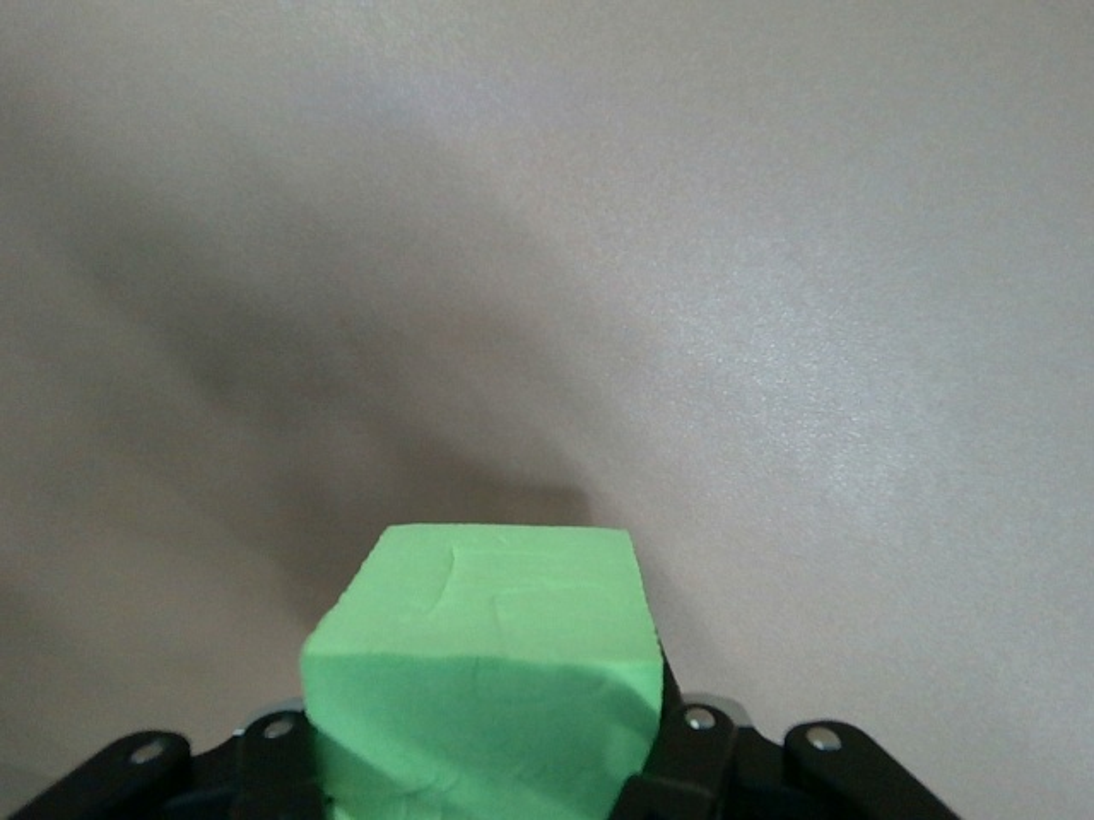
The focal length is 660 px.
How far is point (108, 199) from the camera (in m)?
0.189
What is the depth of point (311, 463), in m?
0.197
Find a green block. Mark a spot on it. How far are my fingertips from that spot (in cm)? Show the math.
Where the fingertips would meet: at (507, 653), depth ≈ 16.4 cm
Green block: at (484, 665), depth ≈ 10.4 cm
Forward = object depth − fingertip depth = 10.4 − 16.4 = -6.0 cm
Right of the fingertips ≈ 0.0 cm
Down from the fingertips ≈ -2.0 cm
Total distance = √(forward² + right² + down²) = √((-6.0)² + 0.0² + (-2.0)²) = 6.3 cm
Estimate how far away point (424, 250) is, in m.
0.186
